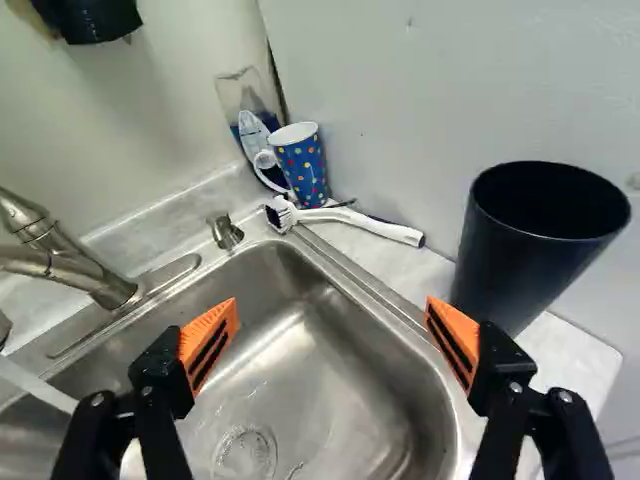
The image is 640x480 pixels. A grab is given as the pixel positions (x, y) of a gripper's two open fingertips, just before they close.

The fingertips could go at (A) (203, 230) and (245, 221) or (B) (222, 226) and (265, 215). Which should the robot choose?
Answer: A

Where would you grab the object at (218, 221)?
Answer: [[207, 232], [239, 223]]

